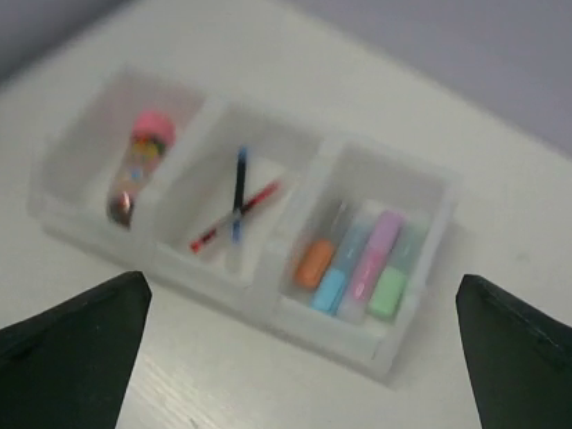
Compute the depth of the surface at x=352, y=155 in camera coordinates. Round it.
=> Estimated at 0.51 m.
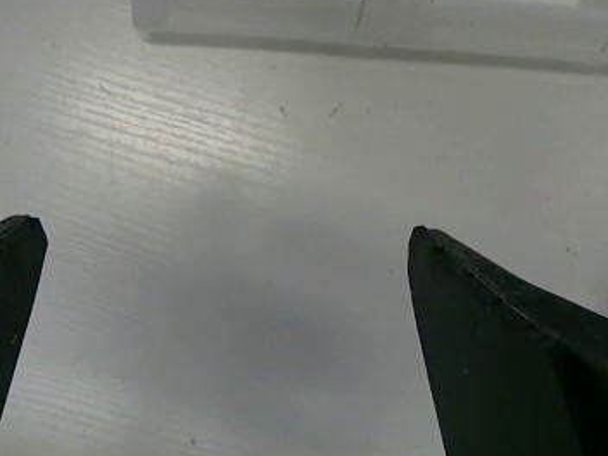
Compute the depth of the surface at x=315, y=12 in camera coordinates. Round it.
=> Estimated at 0.30 m.
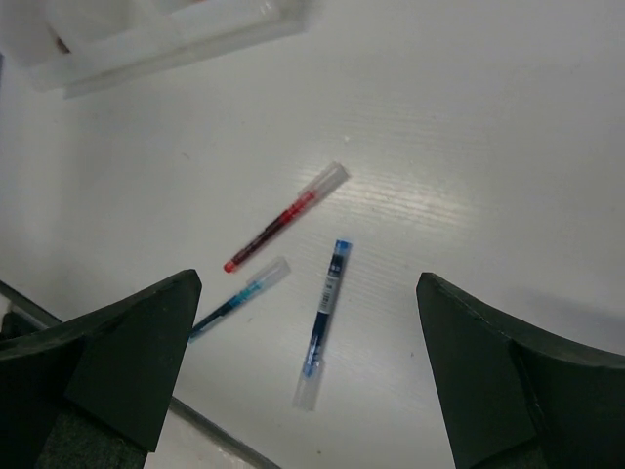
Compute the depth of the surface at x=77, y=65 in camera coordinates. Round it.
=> Estimated at 0.42 m.
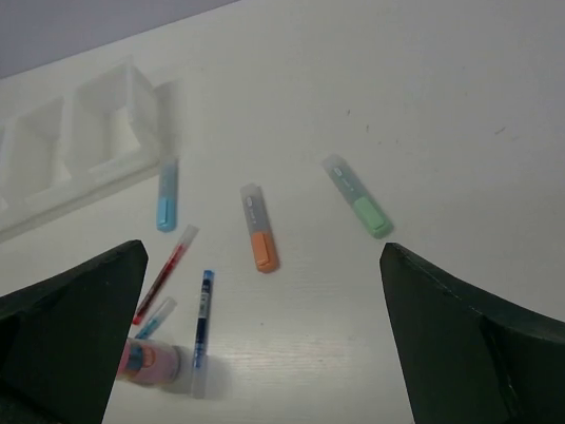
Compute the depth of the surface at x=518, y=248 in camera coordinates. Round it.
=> Estimated at 0.40 m.
